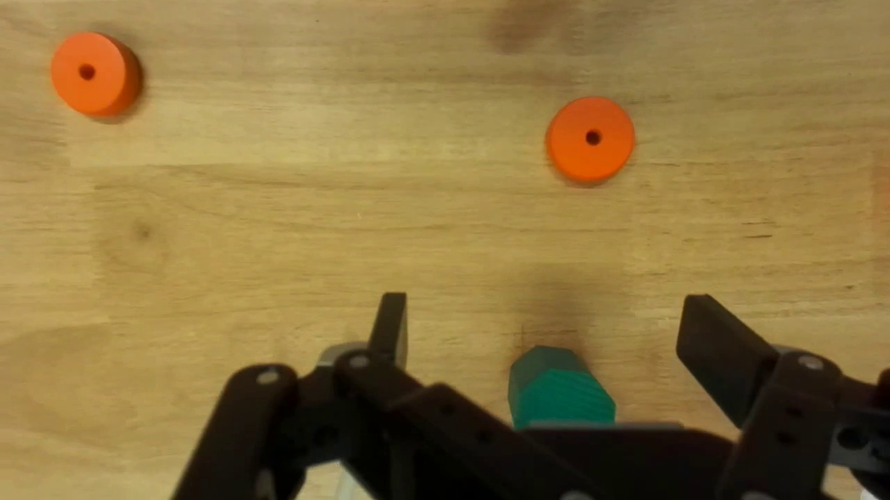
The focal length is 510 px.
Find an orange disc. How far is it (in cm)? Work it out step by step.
Location: (592, 126)
Opposite edges: (561, 171), (619, 106)
Apparent span = √((619 − 561)² + (171 − 106)²) = 87 px
True span ≈ 3.7 cm
Depth = focal length × true span / apparent span = 510 × 3.7 / 87 = 21.7 cm
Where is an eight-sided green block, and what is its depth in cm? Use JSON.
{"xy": [557, 394], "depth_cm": 19.2}
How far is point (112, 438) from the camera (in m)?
0.254
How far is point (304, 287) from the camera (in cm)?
24.4
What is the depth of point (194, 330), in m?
0.248
